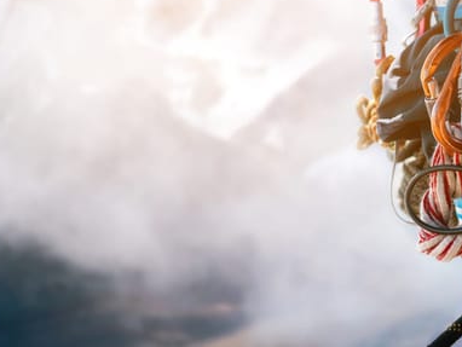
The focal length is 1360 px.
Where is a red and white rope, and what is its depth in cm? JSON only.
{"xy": [446, 210], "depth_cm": 118.5}
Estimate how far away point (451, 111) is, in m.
1.16
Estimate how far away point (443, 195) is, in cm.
118.0
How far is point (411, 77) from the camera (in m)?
1.20
